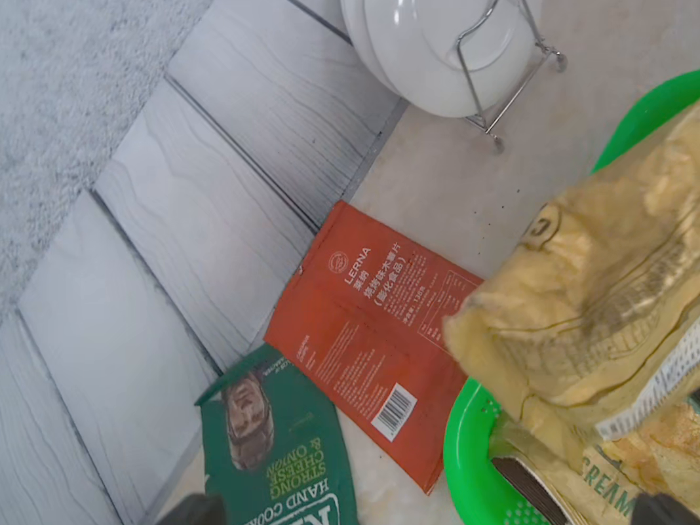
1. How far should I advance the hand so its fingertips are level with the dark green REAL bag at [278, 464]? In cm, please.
27.0 cm along the approach axis.
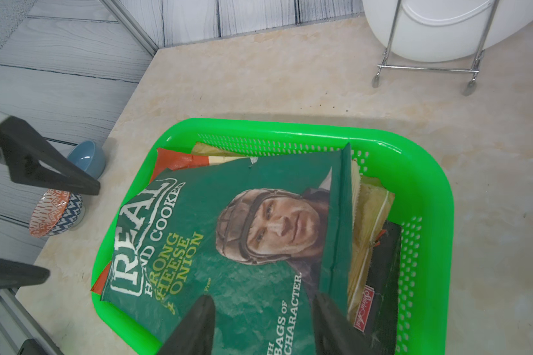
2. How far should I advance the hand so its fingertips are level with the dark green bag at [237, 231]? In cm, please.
10.3 cm along the approach axis.
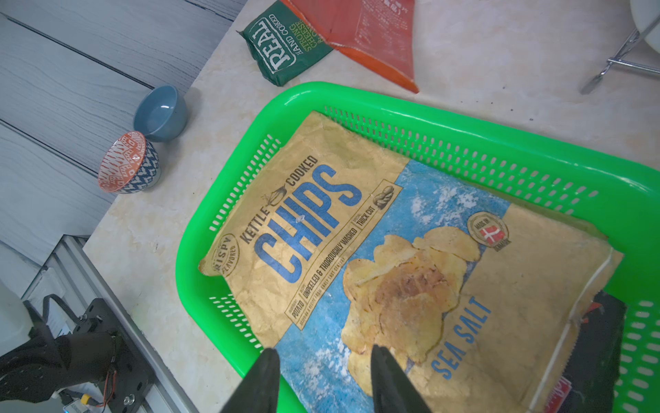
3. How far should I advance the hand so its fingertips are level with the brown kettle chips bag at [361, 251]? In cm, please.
10.1 cm along the approach axis.
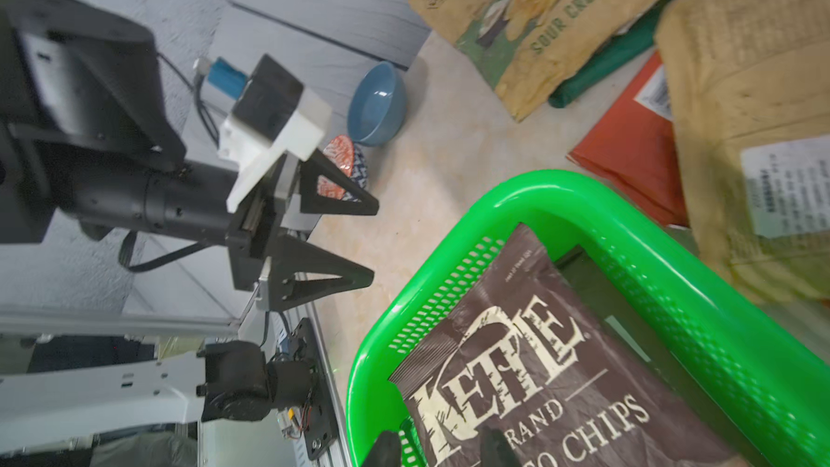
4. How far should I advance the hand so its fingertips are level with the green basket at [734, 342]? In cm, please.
3.8 cm along the approach axis.
